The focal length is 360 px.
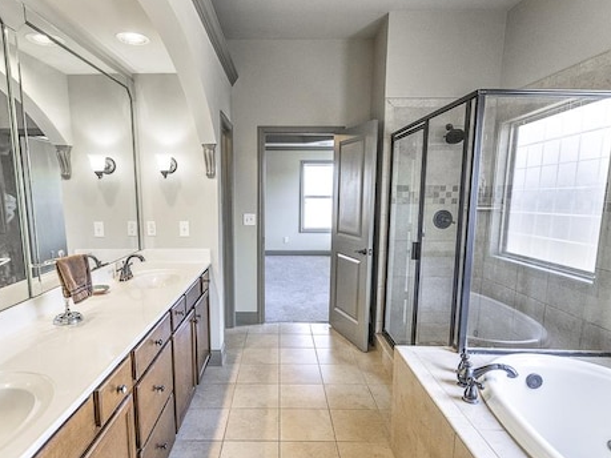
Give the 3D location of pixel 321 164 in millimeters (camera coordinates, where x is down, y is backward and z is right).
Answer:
(-1398, -7924, 304)

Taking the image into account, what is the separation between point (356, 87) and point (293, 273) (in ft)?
11.6

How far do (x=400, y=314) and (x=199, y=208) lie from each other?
6.25ft

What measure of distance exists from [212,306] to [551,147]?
2.66m

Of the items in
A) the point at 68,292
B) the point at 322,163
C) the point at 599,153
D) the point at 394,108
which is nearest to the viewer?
the point at 68,292

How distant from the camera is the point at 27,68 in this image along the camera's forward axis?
156cm

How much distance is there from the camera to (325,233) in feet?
26.0

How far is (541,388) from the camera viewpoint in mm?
1786

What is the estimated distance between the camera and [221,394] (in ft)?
7.94

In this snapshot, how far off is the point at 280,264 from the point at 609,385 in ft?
18.5

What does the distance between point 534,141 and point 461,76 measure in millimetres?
950

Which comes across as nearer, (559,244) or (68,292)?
(68,292)

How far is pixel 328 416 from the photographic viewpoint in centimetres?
226

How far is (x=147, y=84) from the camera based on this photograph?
2.61 m

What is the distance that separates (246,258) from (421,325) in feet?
5.78

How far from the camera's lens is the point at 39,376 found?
1.00 m

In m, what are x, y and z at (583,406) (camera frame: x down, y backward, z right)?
(0.83, -1.76, 1.28)

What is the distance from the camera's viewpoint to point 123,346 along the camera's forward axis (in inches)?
48.3

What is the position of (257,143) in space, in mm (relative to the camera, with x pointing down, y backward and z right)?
(-848, -3545, -496)

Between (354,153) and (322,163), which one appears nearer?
(354,153)

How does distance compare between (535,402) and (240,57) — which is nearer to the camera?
(535,402)

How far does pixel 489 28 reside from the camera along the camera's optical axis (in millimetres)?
3220

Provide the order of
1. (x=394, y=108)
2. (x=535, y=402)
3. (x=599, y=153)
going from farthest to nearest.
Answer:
(x=394, y=108) > (x=599, y=153) > (x=535, y=402)
